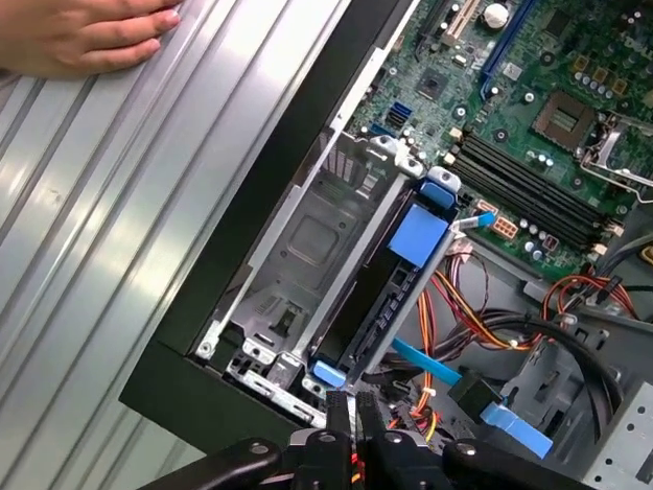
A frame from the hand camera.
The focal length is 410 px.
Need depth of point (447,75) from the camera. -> Approximately 34.5 centimetres
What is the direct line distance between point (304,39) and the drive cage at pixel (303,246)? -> Approximately 18.3 centimetres
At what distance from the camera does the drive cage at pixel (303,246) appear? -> Approximately 36.2 centimetres
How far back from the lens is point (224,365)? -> Approximately 19.7 centimetres
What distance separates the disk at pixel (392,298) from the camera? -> Approximately 21.2 centimetres
